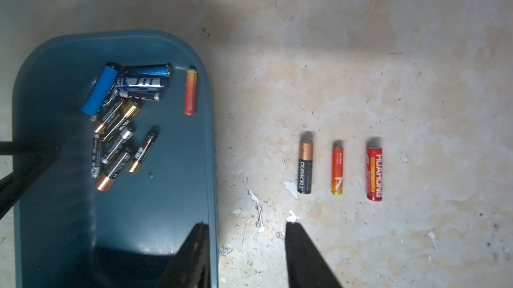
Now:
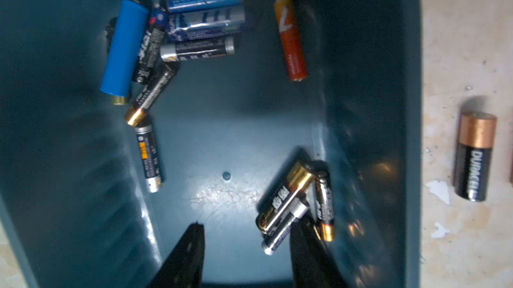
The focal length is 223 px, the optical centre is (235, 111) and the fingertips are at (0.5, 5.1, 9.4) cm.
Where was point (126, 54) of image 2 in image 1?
[100, 93]
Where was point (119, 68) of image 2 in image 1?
[94, 100]
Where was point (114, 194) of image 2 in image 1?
[77, 177]
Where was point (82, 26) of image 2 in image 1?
[83, 76]
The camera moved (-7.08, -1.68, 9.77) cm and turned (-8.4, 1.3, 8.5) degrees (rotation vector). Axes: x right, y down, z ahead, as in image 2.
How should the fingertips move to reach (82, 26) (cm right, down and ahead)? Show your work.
Same point in image 1: (83, 76)
Lens distortion: small, but non-square pixels can throw off triangulation
Depth by eye ~ 11.9 cm
Right of the camera ~ -8.2 cm
Down from the camera ~ -4.2 cm
Offset = (right, down, depth) - fingertips = (-8.2, -4.2, 11.9) - (0.5, 5.1, 9.4) = (-8.7, -9.3, 2.5) cm
If I closed now, would that point be between the fingertips? no
